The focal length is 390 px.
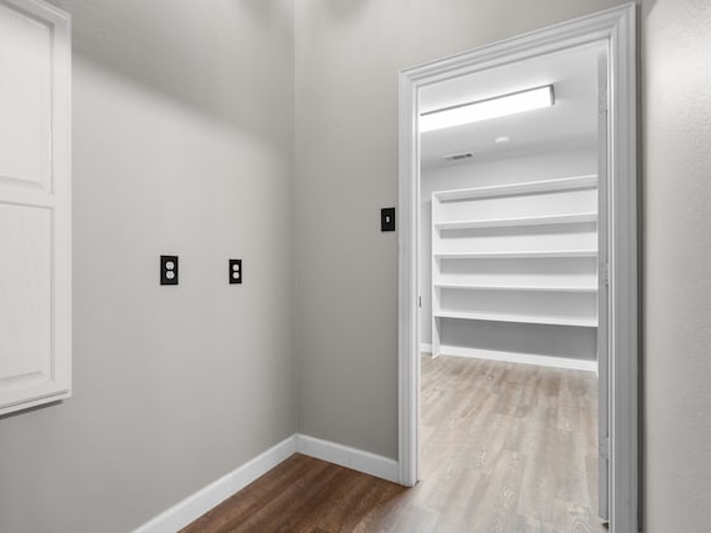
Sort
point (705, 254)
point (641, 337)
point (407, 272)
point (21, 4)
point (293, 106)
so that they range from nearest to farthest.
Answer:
point (705, 254)
point (21, 4)
point (641, 337)
point (407, 272)
point (293, 106)

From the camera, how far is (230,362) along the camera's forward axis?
186cm

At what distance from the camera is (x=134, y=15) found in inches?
57.3

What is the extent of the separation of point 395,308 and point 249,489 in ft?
3.75

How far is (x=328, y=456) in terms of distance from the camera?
216cm

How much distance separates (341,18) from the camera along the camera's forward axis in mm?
2145

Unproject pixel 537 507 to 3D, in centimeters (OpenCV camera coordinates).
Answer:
(83, 110, 180)

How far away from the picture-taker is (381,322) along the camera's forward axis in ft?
6.67

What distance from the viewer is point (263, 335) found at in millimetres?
2065

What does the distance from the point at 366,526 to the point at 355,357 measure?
2.51 feet

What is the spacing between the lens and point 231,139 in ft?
6.12

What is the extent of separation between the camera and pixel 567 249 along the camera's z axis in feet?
14.5

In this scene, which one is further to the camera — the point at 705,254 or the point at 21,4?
the point at 21,4

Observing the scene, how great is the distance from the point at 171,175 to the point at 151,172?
0.09m

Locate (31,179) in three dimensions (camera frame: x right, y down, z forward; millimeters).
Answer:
(-982, -265, 1148)

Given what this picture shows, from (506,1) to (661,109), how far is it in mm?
925

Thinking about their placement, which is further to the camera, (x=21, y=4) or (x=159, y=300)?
(x=159, y=300)

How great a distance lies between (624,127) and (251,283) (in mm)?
1752

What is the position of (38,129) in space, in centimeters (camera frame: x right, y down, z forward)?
(-97, -42, 116)

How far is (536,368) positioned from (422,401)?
1.80m

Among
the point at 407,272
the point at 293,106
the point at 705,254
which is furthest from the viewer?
the point at 293,106

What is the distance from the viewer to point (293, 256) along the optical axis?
7.52ft

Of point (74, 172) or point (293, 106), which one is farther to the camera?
point (293, 106)
